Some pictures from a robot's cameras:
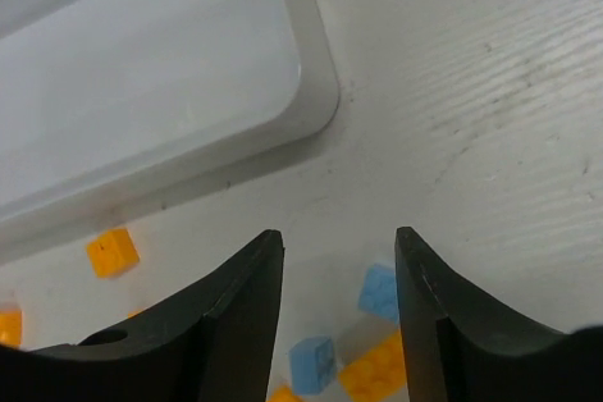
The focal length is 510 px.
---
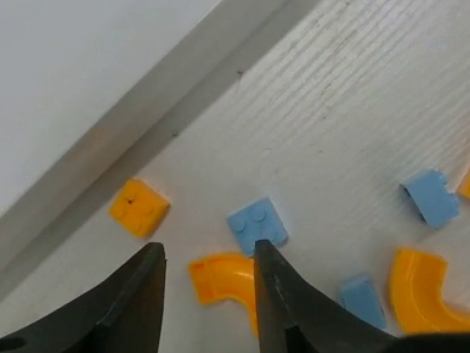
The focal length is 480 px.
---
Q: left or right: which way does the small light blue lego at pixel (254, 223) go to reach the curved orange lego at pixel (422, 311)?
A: Right
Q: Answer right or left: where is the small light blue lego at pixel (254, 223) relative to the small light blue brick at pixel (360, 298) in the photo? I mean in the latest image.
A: Left
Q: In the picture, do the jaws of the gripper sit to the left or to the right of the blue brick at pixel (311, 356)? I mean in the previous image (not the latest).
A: Right
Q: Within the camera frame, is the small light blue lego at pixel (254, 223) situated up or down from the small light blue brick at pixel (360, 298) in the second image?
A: Up
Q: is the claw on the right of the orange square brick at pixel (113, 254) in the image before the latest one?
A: Yes
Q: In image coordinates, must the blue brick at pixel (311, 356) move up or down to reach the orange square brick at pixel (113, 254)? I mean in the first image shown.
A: Up
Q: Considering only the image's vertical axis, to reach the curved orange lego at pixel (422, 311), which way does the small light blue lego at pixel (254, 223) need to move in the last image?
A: Down
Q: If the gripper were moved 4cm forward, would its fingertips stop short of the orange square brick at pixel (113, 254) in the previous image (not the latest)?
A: No
